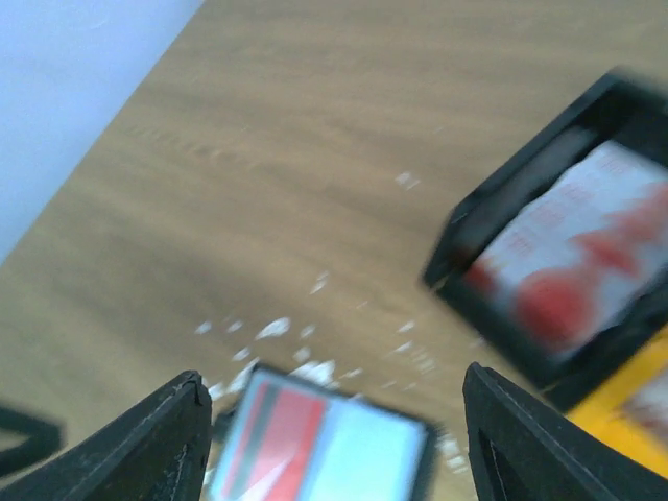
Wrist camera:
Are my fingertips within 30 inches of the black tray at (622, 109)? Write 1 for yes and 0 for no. 1
